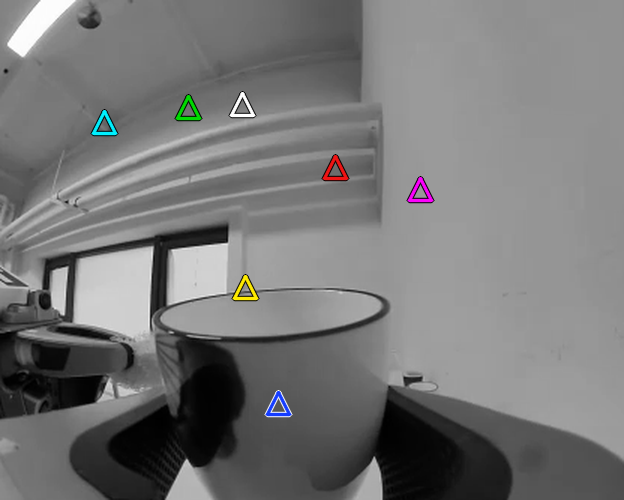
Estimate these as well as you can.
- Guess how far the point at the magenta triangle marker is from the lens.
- 0.77m.
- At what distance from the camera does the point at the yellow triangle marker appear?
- 1.49m.
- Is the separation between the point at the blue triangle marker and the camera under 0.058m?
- Yes.
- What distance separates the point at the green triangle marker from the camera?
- 1.86m.
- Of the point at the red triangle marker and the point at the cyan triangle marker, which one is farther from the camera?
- The point at the cyan triangle marker.
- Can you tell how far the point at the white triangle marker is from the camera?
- 1.76m.
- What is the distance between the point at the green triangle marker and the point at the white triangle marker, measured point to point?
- 0.62m.
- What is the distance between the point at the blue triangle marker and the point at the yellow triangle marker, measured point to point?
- 1.53m.
